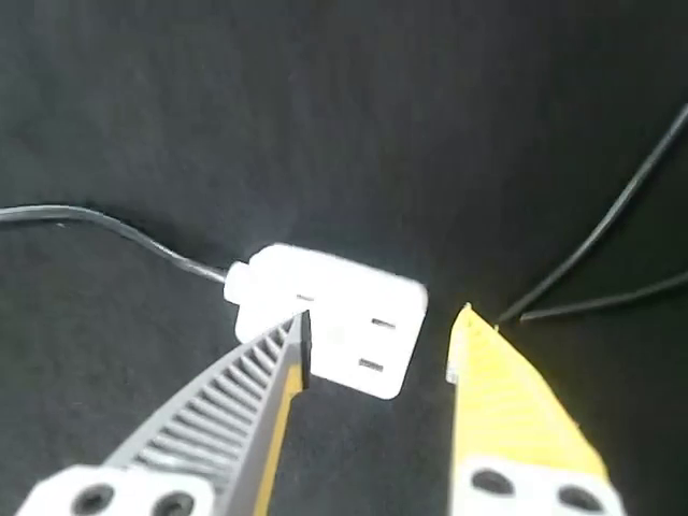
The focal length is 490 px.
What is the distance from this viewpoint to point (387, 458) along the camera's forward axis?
0.501 feet

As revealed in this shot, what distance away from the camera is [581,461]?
78mm

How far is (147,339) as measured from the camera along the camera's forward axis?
164 millimetres

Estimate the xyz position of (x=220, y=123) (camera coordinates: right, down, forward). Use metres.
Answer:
(-0.036, -0.042, 0.157)

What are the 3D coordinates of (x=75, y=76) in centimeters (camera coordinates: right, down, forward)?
(-8.6, -5.9, 16.4)

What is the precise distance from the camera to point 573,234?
5.59 inches

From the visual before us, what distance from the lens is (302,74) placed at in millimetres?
152

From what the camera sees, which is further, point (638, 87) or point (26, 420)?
point (26, 420)

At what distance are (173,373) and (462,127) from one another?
12.1cm

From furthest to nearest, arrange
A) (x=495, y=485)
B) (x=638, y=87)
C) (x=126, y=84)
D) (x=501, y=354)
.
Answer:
(x=126, y=84) → (x=638, y=87) → (x=501, y=354) → (x=495, y=485)

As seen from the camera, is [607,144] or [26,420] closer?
[607,144]

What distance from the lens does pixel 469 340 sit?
0.117 m

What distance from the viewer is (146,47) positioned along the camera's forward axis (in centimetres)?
16.0

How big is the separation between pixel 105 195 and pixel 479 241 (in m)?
0.122

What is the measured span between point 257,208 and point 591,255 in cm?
10.1

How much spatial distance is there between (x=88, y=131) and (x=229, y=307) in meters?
0.076

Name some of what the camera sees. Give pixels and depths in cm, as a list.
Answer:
- white outlet socket (323, 317): 14.7 cm

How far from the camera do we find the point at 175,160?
16.0 centimetres
